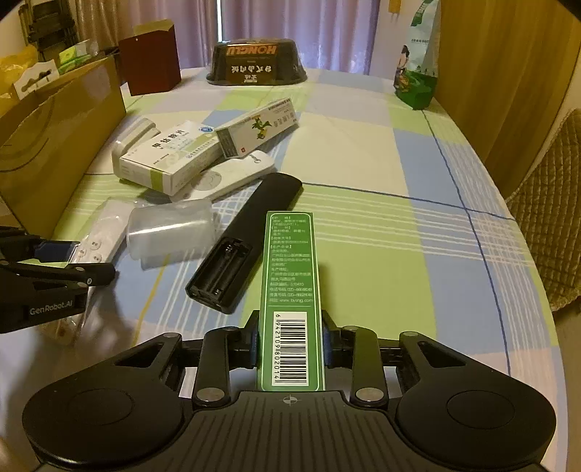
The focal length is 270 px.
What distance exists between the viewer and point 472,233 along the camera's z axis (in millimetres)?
246

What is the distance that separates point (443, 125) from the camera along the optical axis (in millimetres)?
406

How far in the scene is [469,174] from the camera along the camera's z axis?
0.316 m

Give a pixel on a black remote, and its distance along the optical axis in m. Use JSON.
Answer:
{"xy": [247, 250], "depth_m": 0.210}

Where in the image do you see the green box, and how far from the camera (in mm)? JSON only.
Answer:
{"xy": [290, 290], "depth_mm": 122}

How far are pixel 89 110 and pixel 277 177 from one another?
31.6 cm

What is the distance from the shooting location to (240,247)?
212 mm

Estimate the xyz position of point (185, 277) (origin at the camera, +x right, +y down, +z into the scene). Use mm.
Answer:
(-84, 21, 207)

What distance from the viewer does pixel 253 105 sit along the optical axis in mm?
403

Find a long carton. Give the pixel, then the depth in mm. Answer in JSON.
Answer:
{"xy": [258, 127], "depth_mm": 290}

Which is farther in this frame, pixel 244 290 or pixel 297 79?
pixel 297 79

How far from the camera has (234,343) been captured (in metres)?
0.095

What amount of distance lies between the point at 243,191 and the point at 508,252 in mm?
302

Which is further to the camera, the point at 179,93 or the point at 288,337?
the point at 179,93

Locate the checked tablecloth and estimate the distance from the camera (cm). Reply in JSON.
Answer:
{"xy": [363, 225], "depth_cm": 24.6}

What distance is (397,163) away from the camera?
0.314 meters

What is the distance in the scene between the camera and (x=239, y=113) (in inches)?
15.09

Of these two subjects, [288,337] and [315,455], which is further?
[288,337]

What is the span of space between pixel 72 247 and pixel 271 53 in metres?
0.470

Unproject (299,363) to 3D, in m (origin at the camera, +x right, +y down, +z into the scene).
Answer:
(0.004, 0.043, 0.099)

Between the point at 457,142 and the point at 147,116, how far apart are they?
21.32 inches
